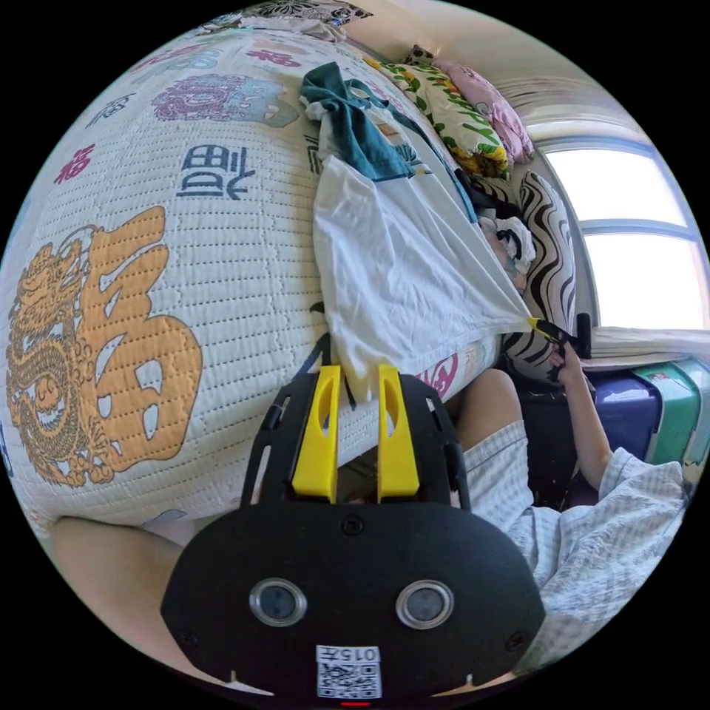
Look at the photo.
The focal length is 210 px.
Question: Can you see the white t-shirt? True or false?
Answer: true

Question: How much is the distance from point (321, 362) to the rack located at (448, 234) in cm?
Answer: I don't see a rack.

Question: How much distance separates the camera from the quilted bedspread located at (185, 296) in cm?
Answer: Close to 9.7 cm.

